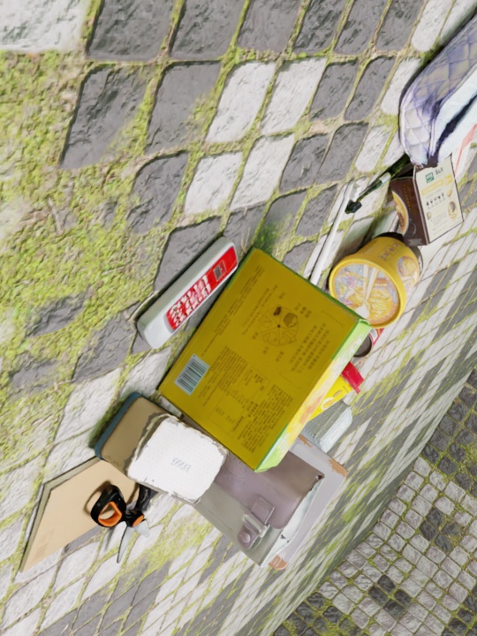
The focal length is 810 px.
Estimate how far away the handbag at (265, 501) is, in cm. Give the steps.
Edges: (294, 454), (230, 541)
Actual size across the line of sight ≈ 14.3 cm
Size in pixels = √((294 - 230)² + (541 - 454)²) = 108 px
Depth = focal length × actual size / size in pixels = 810 × 14.3 / 108 = 107.2 cm
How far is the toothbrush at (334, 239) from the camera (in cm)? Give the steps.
Edges: (357, 180), (314, 284)
Actual size across the line of sight ≈ 15.2 cm
Size in pixels = √((357 - 314)² + (284 - 180)²) = 113 px
Depth = focal length × actual size / size in pixels = 810 × 15.2 / 113 = 109.0 cm
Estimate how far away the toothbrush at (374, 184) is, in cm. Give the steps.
Edges: (345, 213), (408, 157)
Actual size across the line of sight ≈ 11.7 cm
Size in pixels = √((408 - 345)² + (213 - 157)²) = 84 px
Depth = focal length × actual size / size in pixels = 810 × 11.7 / 84 = 112.8 cm
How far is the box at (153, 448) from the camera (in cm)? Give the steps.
Edges: (109, 420), (211, 484)
Actual size across the line of sight ≈ 14.0 cm
Size in pixels = √((211 - 109)² + (484 - 420)²) = 120 px
Depth = focal length × actual size / size in pixels = 810 × 14.0 / 120 = 94.5 cm
